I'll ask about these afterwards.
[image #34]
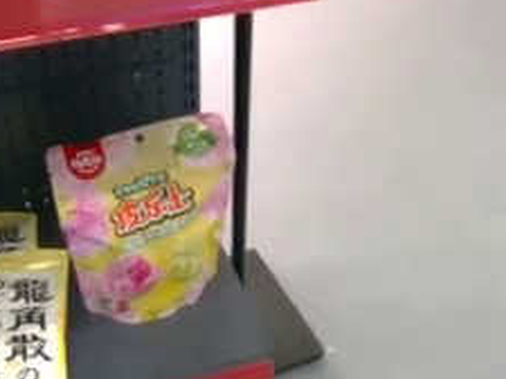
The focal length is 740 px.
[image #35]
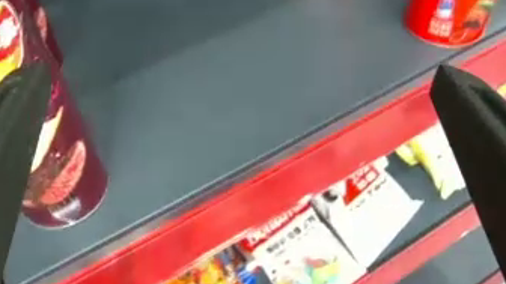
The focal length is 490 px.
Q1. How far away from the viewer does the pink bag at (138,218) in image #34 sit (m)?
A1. Somewhere near 0.71 metres.

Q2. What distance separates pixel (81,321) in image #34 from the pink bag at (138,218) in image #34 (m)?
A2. Looks like 0.15 metres.

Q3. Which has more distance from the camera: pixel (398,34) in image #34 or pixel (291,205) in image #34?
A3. Pixel (398,34) in image #34 is further.

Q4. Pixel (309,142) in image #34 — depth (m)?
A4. Pixel (309,142) in image #34 sits about 2.00 metres away.

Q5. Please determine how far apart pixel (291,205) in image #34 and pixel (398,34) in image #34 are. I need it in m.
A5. 0.89 metres or so.

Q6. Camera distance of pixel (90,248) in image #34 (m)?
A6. Looks like 0.71 metres.

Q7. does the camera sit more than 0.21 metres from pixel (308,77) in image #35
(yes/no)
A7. Yes

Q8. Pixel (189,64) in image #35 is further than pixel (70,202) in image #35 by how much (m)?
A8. It's 0.11 metres farther away.

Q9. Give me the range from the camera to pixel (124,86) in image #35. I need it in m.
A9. Looks like 0.42 metres.

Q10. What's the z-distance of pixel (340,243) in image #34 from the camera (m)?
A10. I'd estimate 1.72 metres.

